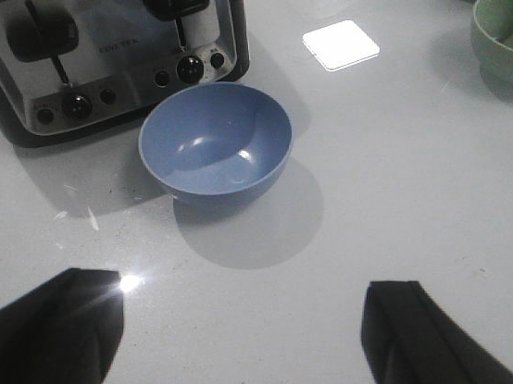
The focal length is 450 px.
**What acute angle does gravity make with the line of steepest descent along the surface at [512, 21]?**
approx. 33°

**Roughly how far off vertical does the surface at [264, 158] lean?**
approx. 31°

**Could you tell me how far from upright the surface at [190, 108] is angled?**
approx. 18°

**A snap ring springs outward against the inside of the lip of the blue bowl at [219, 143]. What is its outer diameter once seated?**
approx. 12.8 centimeters

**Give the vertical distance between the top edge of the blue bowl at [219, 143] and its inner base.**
approx. 5.7 centimeters

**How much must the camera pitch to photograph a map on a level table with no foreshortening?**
approx. 38°

